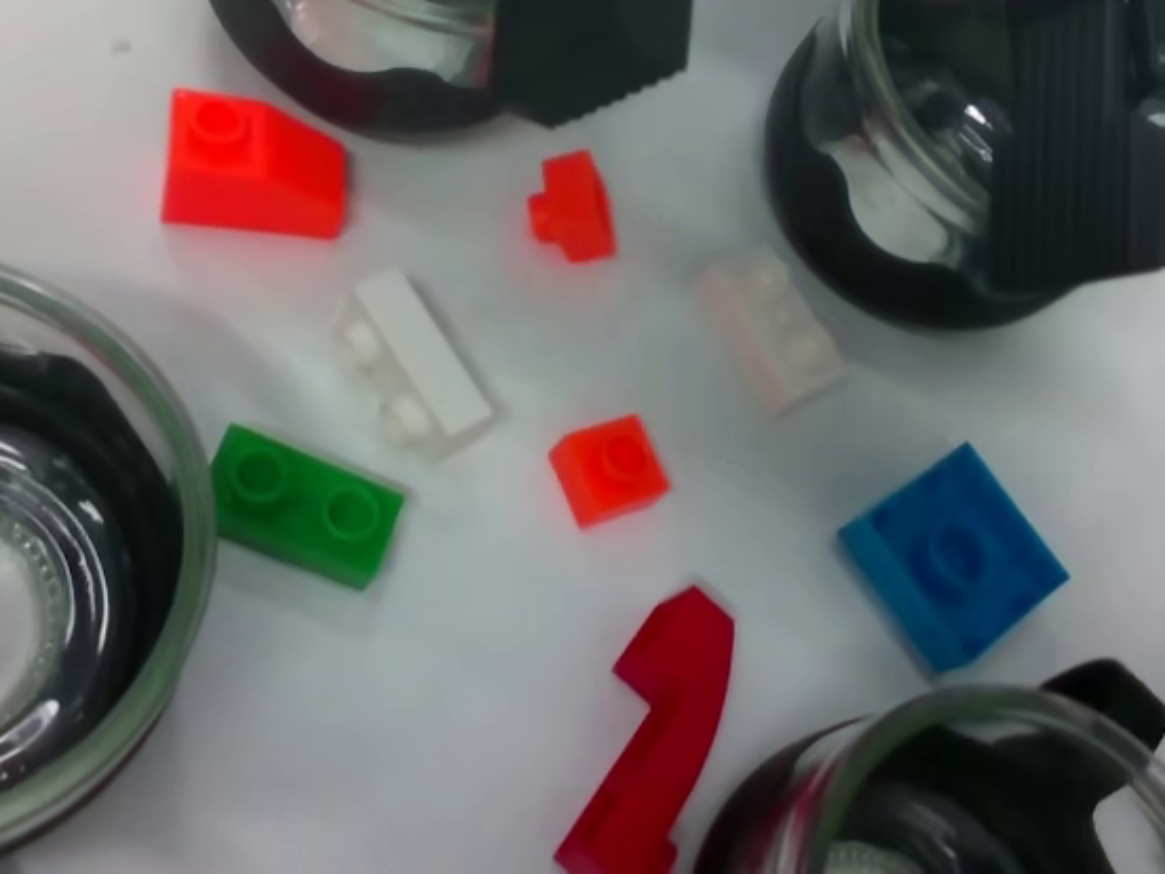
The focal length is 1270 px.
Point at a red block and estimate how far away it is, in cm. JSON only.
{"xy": [247, 167], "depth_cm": 22.0}
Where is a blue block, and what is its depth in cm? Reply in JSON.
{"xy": [946, 547], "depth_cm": 23.8}
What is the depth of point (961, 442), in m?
0.26
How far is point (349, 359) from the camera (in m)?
0.23
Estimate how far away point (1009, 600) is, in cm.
23.7
